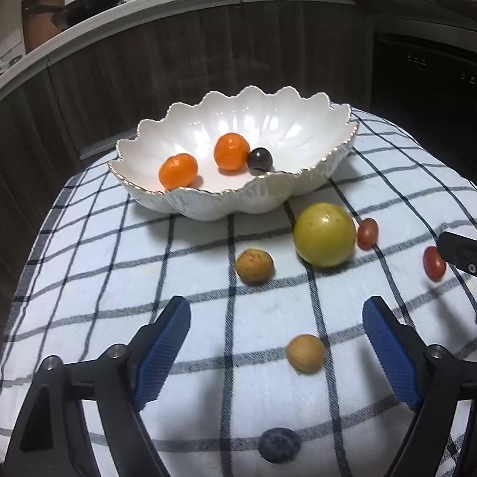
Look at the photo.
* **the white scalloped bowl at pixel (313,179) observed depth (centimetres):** 21
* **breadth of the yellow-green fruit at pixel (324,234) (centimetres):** 5
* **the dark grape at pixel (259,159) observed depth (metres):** 0.28
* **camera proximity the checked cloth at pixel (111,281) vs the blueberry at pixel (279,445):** blueberry
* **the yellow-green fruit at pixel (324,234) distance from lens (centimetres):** 18
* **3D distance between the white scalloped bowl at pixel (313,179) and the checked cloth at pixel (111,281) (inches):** 8
